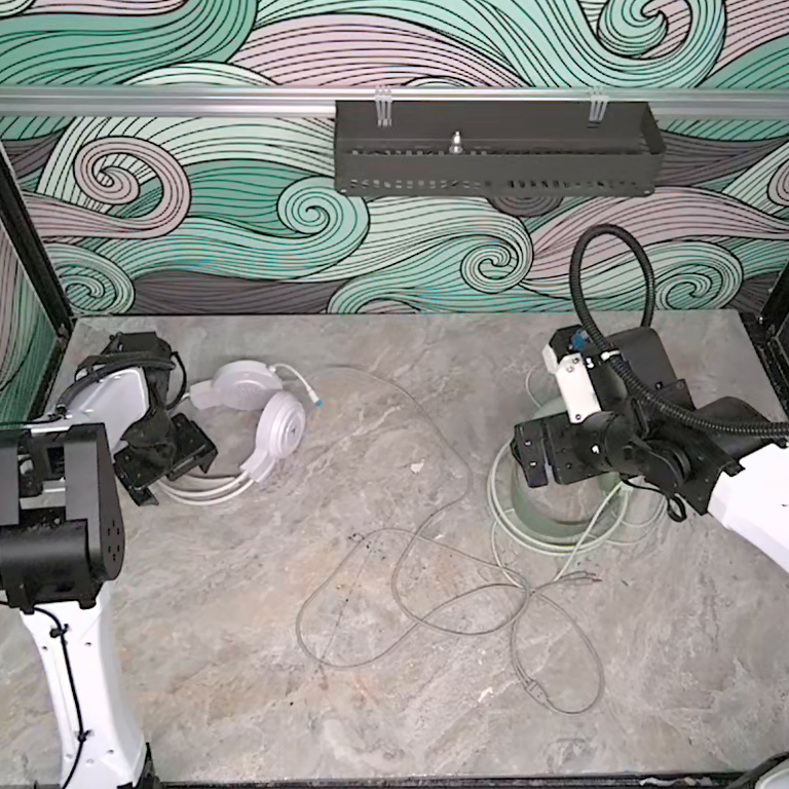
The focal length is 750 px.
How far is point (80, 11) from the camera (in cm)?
91.7
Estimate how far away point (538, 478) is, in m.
0.75
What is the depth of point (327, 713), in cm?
84.1
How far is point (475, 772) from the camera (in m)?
0.80
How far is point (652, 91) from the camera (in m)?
0.99
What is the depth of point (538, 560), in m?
0.96
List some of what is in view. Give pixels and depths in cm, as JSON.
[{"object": "white over-ear headphones", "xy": [245, 385], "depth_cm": 106.9}]
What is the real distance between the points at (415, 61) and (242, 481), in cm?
59.5
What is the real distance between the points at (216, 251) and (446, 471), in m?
0.52
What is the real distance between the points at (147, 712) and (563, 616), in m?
0.50
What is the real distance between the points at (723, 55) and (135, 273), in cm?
92.0
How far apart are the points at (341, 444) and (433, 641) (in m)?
0.32
